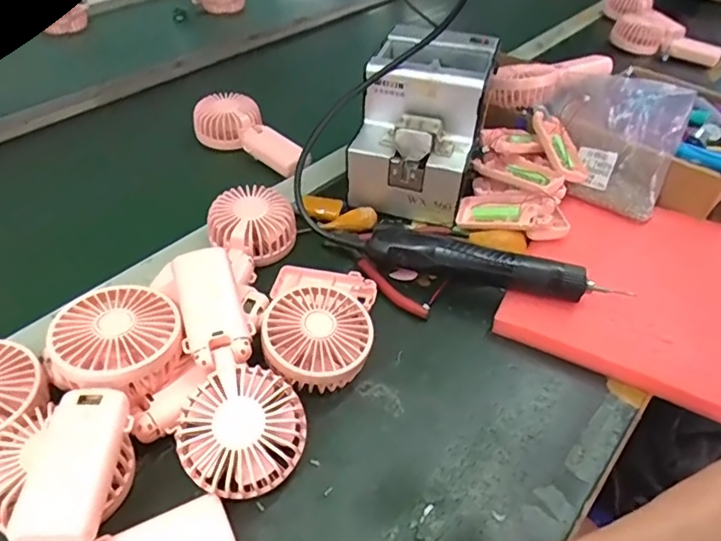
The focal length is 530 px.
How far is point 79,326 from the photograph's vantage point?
37.8 centimetres

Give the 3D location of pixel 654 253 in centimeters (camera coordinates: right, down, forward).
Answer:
(28.8, -1.6, 52.2)

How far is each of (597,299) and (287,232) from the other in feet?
0.975

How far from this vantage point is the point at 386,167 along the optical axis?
551mm

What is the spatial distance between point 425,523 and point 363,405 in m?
0.100

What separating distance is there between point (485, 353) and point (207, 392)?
0.241 metres

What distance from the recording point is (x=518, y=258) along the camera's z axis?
1.569 ft

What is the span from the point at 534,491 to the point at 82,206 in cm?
67.7

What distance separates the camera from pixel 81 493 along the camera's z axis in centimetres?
30.0

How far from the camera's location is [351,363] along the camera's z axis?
0.414 metres

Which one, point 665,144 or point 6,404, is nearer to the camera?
point 6,404

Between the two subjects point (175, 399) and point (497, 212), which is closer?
point (175, 399)

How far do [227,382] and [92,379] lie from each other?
8.8cm

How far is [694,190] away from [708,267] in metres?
0.123

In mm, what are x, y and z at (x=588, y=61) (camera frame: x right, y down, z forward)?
(291, -268, 679)

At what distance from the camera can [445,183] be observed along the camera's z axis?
53.8cm

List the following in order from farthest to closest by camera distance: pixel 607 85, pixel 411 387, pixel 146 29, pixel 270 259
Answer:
pixel 146 29, pixel 607 85, pixel 270 259, pixel 411 387

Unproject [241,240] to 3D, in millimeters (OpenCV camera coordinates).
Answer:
(-114, -29, 512)

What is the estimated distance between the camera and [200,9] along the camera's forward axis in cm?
103.5

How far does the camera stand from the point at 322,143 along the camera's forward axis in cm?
64.2

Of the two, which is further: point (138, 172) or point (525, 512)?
point (138, 172)

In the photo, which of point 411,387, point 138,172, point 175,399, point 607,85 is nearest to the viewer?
point 175,399

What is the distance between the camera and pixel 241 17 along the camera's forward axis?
1.104m
